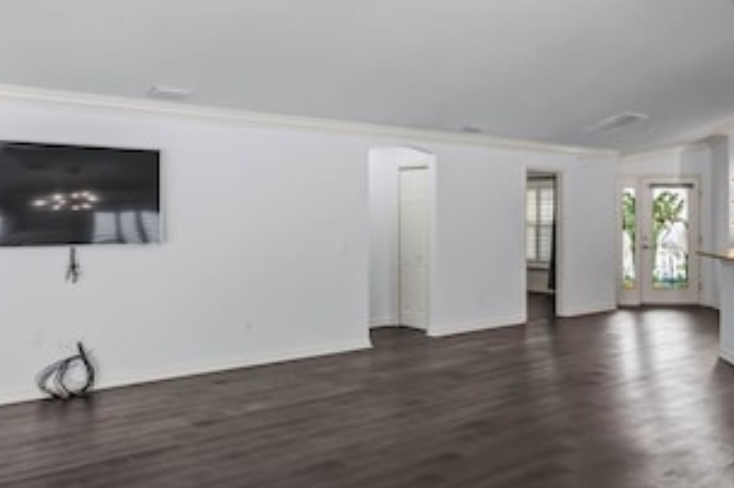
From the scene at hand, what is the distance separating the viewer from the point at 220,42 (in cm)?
577

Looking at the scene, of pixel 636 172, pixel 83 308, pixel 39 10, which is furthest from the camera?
pixel 636 172

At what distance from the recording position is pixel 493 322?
32.6 ft

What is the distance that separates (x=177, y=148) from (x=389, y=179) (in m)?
3.67

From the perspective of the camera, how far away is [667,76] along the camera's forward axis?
795cm

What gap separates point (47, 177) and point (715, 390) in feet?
18.6

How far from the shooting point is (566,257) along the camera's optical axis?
429 inches

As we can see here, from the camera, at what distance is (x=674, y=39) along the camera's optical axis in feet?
22.5

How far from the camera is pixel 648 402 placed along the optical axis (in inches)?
234

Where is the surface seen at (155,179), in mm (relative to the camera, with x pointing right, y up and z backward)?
(-1813, 568, -6916)

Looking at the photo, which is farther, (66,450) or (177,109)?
(177,109)

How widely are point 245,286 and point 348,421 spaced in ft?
7.89

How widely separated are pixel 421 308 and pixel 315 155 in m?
2.74

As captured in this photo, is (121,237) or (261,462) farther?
(121,237)

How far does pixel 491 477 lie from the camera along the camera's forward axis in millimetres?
4382

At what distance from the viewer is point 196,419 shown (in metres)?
5.80

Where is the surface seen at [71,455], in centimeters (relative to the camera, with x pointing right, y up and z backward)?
(-180, -129, -502)

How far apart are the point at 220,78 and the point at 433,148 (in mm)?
3324

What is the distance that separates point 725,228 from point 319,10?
8.40 m

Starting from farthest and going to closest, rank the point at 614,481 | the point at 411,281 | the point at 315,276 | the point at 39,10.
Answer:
1. the point at 411,281
2. the point at 315,276
3. the point at 39,10
4. the point at 614,481

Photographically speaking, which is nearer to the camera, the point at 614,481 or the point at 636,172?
the point at 614,481

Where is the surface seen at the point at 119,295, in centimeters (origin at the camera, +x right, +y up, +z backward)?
(-208, -43, -686)

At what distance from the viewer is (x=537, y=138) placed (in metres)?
9.85
